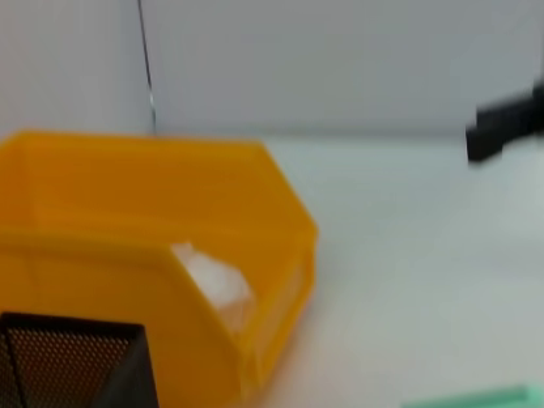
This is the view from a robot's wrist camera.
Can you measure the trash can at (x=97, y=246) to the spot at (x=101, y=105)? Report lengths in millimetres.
About 390 mm
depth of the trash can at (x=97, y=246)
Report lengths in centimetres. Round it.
About 39 cm
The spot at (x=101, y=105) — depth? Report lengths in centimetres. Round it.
About 76 cm
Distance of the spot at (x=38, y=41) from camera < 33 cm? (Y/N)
N
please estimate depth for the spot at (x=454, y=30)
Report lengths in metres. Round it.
About 0.75 m
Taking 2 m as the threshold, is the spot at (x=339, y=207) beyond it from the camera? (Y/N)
N
